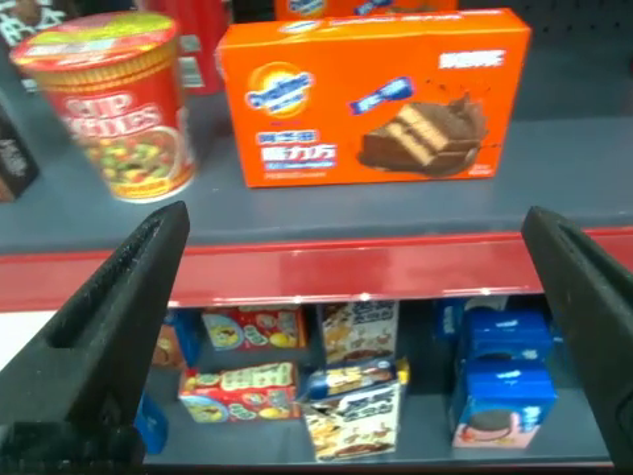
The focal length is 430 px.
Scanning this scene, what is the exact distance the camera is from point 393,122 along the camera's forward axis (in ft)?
0.89

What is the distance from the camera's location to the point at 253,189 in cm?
30.7

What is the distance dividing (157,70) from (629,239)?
30.4 cm

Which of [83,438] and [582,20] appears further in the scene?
[582,20]

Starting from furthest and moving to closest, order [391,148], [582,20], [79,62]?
[582,20] → [391,148] → [79,62]

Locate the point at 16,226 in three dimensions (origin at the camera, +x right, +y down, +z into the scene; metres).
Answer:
(-0.210, -0.008, 0.303)

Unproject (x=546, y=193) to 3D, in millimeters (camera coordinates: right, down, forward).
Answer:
(154, -30, 288)

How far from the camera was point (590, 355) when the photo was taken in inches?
3.56

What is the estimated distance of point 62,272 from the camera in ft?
0.95

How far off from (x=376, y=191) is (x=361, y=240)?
0.153 ft

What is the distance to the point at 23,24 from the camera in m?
0.41

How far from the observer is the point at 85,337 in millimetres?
80

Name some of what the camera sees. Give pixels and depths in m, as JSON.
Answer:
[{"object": "orange wafer box", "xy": [375, 99], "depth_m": 0.262}]

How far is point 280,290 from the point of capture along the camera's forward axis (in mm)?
281

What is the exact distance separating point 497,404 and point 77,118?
488mm

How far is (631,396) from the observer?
0.08 meters

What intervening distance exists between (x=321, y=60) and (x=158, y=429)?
0.53 m

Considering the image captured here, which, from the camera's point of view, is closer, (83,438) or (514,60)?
(83,438)
